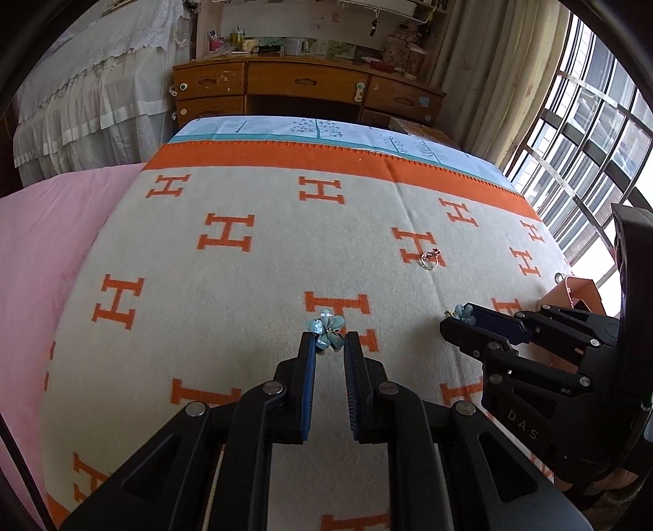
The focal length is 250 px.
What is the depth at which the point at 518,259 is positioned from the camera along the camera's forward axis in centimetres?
24.8

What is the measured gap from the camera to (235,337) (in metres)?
0.149

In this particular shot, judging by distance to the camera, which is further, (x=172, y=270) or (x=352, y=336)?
(x=172, y=270)

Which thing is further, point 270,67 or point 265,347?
point 270,67

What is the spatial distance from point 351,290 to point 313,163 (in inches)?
7.09

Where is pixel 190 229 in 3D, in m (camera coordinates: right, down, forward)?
(-0.118, -0.042, 0.196)

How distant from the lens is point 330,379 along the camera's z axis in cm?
14.3

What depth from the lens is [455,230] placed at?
251mm

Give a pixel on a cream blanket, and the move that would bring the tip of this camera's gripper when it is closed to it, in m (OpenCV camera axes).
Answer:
(253, 278), offset (-0.051, -0.034, 0.046)

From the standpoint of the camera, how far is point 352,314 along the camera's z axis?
17.1cm

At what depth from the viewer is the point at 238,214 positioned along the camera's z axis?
0.213m

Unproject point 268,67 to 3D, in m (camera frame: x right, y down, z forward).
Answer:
(-0.225, -0.830, 0.715)

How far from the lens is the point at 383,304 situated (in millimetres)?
180

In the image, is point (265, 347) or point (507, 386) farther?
point (265, 347)

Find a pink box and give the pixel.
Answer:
(582, 292)

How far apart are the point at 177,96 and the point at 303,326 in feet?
3.904

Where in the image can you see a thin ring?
(432, 259)

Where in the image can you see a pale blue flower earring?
[327,332]

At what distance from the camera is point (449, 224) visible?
0.257 meters

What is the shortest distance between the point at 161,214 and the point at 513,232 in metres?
0.437

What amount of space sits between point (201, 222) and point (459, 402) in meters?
0.224
